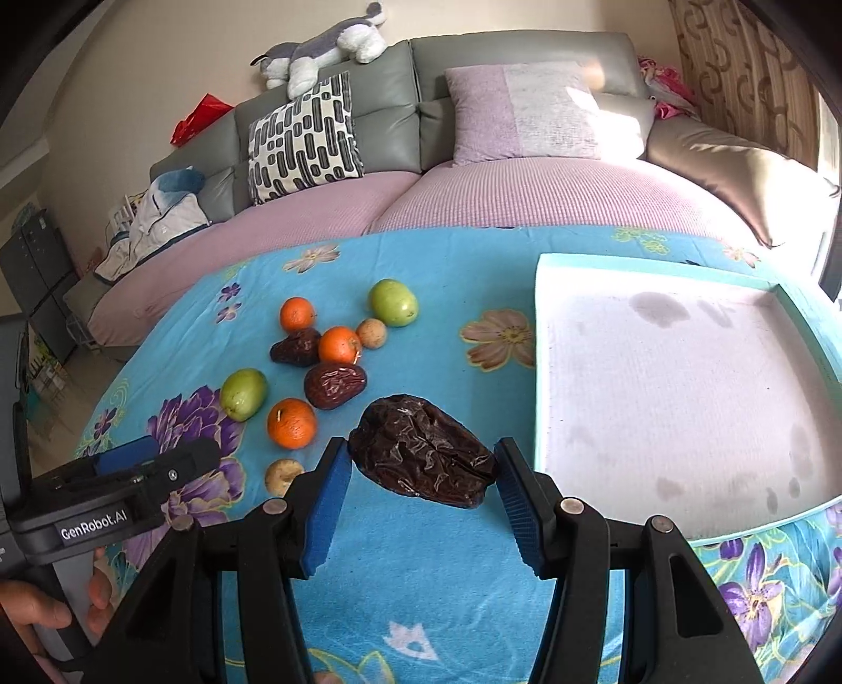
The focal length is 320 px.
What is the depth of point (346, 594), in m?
0.133
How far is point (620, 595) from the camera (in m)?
0.103
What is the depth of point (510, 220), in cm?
43.0
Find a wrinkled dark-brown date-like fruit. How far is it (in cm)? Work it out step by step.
Pixel: (408, 445)
Opposite edges: (362, 416), (484, 494)
Size in pixels = √((484 - 362)² + (494 - 416)²) = 145 px
Real size ≈ 5.3 cm
Distance from the camera = focal length · real size / size in pixels = 320 · 5.3 / 145 = 11.7 cm
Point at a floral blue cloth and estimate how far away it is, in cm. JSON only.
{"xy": [425, 592], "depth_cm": 12.9}
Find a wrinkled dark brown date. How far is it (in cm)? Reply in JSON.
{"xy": [299, 350], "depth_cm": 25.9}
